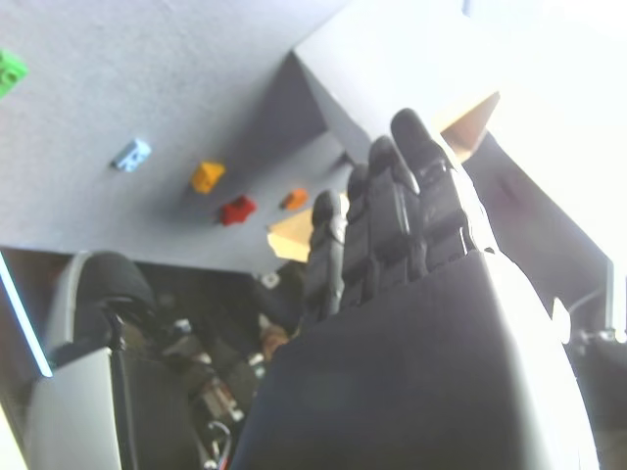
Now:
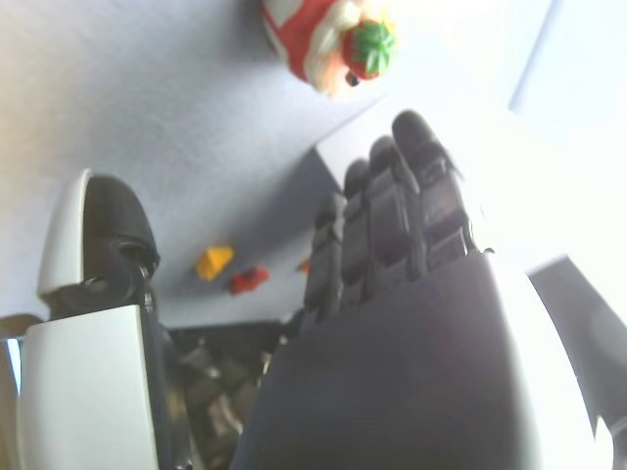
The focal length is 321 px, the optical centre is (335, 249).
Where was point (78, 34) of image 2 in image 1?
out of view
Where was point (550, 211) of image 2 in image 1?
[489, 76]
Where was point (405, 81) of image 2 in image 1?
out of view
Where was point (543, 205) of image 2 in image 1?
[483, 73]
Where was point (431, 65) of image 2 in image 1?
out of view
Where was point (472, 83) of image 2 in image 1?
out of view
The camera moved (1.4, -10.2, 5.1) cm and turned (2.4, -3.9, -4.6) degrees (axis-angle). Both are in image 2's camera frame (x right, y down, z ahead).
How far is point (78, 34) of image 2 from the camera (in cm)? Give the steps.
In image 1: out of view, so can't triangulate
Depth by eye: about 13.6 cm
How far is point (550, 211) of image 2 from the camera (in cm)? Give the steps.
In image 1: (489, 76)
Lens distortion: small
With the camera's turn undone = (489, 76) rotated by (-2.4, 3.9, 4.6) degrees = (526, 101)
Parallax in y = 101 - 211 = -110 px
Pixels from centre = 101 - 249 = -148 px
Depth = (focal length * move down - pixels from centre * move ahead) / parallax = (321 * (-10.2) - (-148) * 5.1) / (-110) = (-3274.2 - (-754.8)) / (-110) = -2519.4 / (-110) = 22.9 cm
